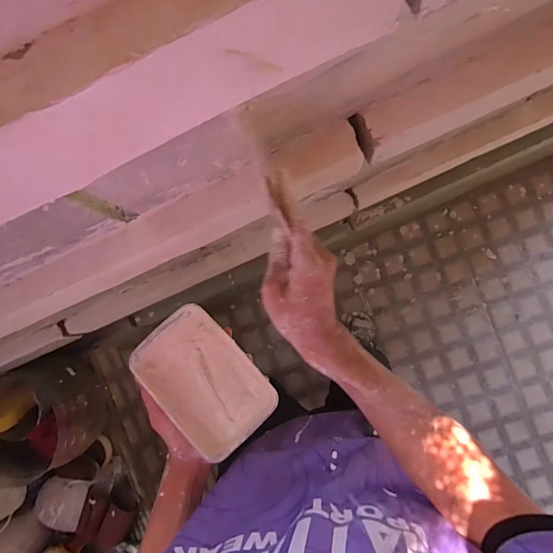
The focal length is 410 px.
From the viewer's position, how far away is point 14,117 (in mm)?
206

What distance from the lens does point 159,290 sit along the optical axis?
0.785m

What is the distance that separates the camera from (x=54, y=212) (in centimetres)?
40.0

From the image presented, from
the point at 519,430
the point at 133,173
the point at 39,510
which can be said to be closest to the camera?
the point at 133,173

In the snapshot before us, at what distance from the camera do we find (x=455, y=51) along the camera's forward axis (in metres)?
0.428

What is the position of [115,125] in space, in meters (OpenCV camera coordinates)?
(-0.095, -0.089, 0.239)

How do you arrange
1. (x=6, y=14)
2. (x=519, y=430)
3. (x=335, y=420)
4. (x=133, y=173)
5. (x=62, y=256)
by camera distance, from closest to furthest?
1. (x=6, y=14)
2. (x=133, y=173)
3. (x=62, y=256)
4. (x=335, y=420)
5. (x=519, y=430)

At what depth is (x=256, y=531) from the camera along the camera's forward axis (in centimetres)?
37.4

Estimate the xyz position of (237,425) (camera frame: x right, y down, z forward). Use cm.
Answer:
(-4.8, 18.1, 49.5)

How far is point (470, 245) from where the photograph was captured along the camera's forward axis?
1.484 metres

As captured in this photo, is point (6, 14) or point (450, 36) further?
point (450, 36)

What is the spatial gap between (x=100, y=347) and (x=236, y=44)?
0.967 meters

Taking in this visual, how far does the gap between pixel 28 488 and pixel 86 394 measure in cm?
25.5

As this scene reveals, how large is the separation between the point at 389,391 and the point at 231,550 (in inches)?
7.97

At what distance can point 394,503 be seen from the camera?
392mm

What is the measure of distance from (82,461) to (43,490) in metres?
0.120

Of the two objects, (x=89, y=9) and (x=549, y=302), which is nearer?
(x=89, y=9)

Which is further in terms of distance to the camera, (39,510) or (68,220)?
(39,510)

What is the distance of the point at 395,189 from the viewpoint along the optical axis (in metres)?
0.776

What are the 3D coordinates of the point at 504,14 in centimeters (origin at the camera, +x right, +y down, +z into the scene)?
(21.8, -25.1, 38.9)

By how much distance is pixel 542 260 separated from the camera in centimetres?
147.0

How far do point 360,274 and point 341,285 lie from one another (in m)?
0.081

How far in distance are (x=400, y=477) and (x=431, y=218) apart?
1.218 metres
